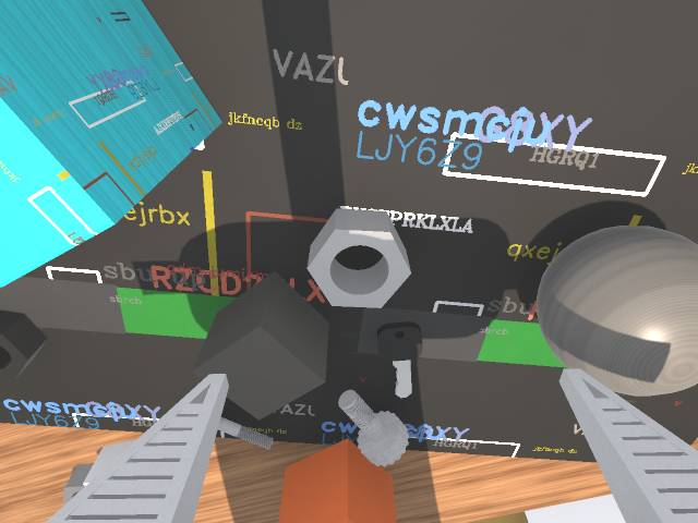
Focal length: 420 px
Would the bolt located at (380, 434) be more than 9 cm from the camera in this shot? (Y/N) Y
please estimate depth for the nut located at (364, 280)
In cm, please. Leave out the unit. 16.3
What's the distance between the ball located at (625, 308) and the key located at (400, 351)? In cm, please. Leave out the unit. 9.1
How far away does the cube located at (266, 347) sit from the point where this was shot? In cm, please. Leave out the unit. 14.6
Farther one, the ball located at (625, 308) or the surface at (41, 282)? surface at (41, 282)
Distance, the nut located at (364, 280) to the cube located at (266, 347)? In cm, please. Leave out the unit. 4.4
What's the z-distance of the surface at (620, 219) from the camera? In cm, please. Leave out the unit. 15.9
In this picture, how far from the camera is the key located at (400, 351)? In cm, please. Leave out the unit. 18.8
